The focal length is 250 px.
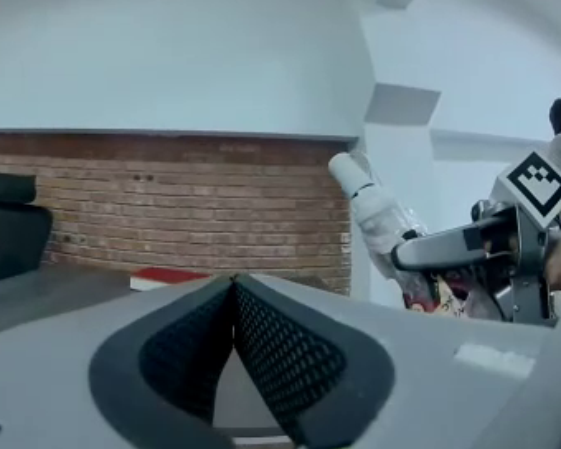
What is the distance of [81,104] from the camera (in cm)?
94.1

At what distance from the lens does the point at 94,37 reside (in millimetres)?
901

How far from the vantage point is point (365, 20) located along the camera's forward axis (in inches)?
39.46

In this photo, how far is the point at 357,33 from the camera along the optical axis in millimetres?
1049

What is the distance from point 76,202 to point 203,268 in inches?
31.15

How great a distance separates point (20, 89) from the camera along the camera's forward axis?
2.735ft

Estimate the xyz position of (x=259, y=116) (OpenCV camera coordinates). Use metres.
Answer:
(-0.091, -0.519, 1.135)

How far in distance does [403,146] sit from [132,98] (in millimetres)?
1431

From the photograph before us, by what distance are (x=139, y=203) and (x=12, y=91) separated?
3.607 feet

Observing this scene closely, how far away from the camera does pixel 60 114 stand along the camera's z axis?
0.92m

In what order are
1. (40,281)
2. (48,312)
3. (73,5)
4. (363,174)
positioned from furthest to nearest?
(73,5) > (40,281) > (48,312) > (363,174)

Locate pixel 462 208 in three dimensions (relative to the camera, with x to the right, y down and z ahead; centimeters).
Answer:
(125.6, -4.0, 161.9)

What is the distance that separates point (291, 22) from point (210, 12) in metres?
0.48

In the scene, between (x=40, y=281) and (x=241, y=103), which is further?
(x=241, y=103)

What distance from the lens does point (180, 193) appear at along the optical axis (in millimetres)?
1224

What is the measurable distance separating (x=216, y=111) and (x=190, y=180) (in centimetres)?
38.8

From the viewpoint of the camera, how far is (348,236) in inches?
56.11

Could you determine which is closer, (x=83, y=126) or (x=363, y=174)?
(x=363, y=174)

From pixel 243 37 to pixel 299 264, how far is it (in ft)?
4.17

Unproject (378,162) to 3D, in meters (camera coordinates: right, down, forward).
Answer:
(0.497, -0.288, 1.219)

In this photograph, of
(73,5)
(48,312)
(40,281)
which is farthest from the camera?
(73,5)

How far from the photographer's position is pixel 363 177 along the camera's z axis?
0.982ft

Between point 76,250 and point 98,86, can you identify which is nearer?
point 98,86
